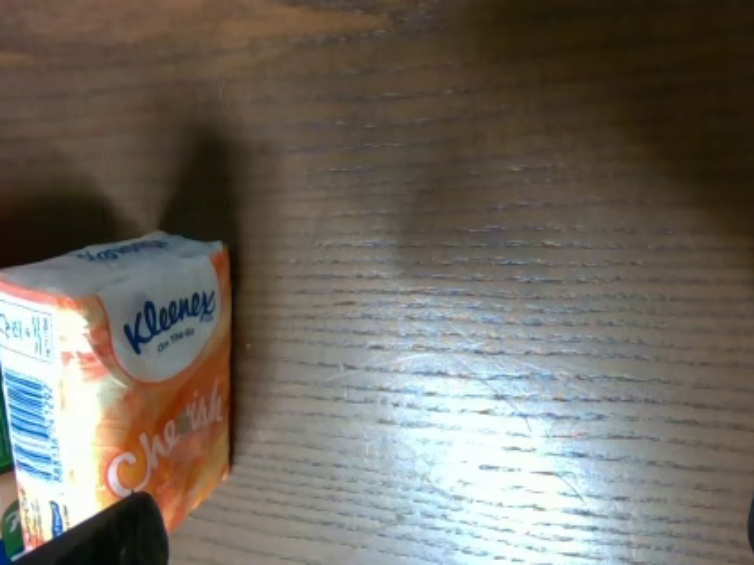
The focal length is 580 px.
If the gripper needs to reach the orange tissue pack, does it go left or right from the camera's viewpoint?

left

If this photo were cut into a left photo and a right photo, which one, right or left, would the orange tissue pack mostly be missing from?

right

